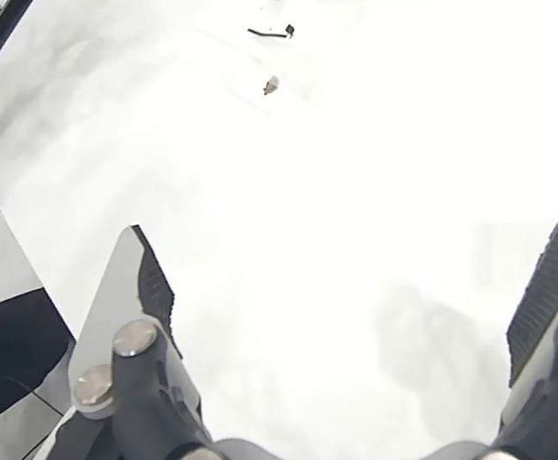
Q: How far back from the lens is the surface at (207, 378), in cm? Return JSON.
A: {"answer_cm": 27.6}
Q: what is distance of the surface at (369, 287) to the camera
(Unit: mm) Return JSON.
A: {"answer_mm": 230}
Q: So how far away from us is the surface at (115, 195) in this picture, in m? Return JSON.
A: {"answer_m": 0.355}
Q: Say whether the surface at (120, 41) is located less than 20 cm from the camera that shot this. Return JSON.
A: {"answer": false}
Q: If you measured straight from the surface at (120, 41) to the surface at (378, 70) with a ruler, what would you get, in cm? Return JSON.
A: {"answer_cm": 26.7}
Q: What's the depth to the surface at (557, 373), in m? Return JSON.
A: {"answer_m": 0.066}
